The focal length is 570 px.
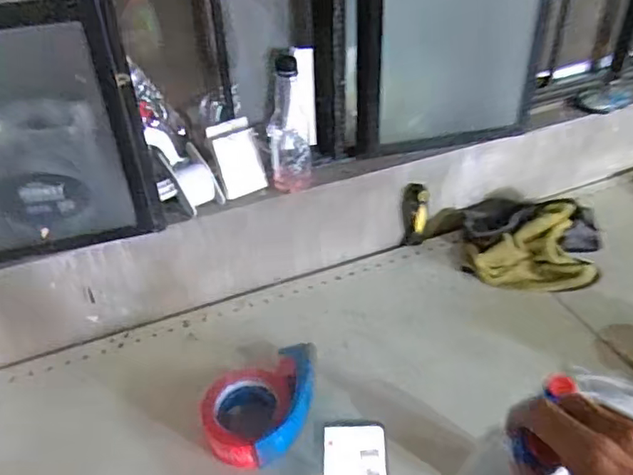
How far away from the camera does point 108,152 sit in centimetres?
65.8

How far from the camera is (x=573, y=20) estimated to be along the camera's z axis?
40.95 inches

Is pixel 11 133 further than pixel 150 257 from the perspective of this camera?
No

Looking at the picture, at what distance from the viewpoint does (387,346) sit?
0.84 metres

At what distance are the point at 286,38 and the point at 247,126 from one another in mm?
136

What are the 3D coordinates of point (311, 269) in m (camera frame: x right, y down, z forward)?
(-0.008, 0.053, 0.933)

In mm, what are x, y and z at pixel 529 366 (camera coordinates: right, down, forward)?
(297, 180, 794)

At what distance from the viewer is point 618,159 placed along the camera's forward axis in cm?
106.4

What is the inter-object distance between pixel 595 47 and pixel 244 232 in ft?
2.40

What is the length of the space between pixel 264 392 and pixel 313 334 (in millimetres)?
150

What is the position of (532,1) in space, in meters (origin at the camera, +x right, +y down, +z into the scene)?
(0.297, -0.324, 0.784)

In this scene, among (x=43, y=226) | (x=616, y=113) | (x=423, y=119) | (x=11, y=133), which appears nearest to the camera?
(x=11, y=133)

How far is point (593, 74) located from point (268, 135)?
0.64 meters

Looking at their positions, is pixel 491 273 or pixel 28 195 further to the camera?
pixel 491 273

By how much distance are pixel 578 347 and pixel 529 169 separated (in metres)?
0.35

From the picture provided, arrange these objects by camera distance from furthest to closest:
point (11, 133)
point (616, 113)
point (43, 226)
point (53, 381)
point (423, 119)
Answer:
point (616, 113), point (423, 119), point (53, 381), point (43, 226), point (11, 133)

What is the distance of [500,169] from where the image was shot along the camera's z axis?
1001 mm

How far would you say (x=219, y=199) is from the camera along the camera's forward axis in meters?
0.82

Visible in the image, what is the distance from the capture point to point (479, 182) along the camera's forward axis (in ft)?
3.26

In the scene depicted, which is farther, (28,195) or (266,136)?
(266,136)

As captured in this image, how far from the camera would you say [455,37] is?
2.654ft

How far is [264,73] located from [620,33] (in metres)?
0.66

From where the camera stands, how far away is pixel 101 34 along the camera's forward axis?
23.32 inches
